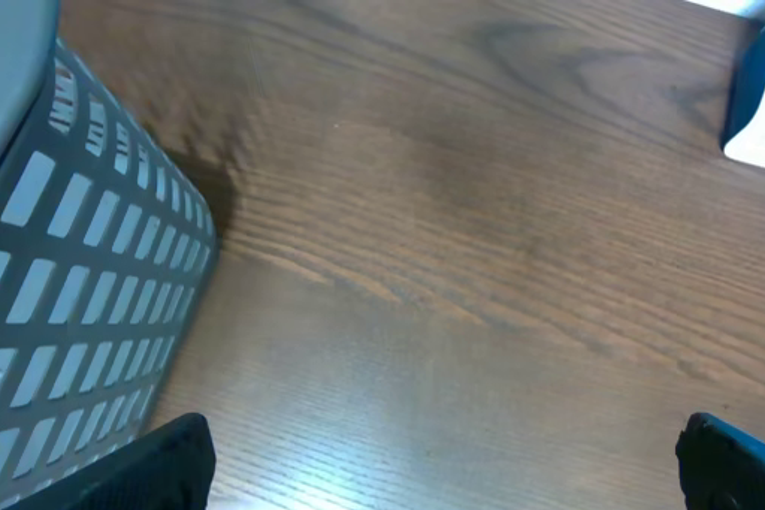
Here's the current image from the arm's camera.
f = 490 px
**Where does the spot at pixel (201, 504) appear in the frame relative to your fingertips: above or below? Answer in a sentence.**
In the frame, the spot at pixel (201, 504) is below the fingertips.

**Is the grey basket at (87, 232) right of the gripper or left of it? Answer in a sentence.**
The answer is left.

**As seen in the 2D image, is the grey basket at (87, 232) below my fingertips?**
No.

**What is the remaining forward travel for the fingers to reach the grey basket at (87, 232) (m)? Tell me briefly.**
Estimated 0.121 m.

